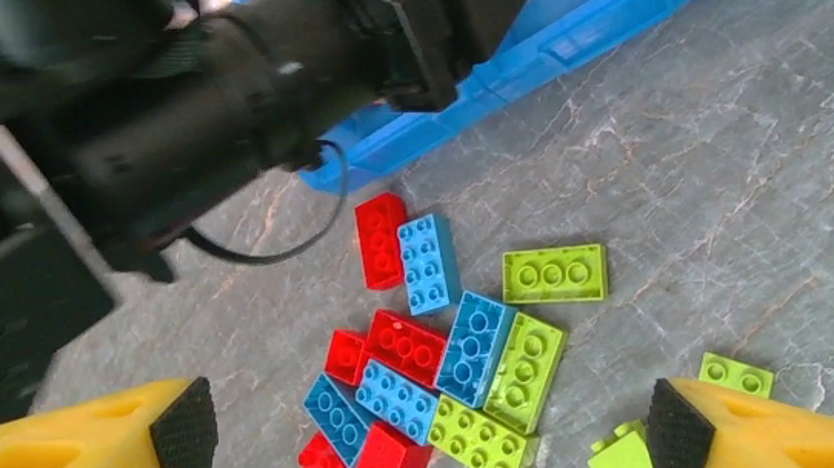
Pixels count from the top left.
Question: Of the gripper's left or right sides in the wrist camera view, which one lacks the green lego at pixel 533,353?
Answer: Left

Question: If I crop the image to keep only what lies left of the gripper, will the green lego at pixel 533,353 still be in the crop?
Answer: No

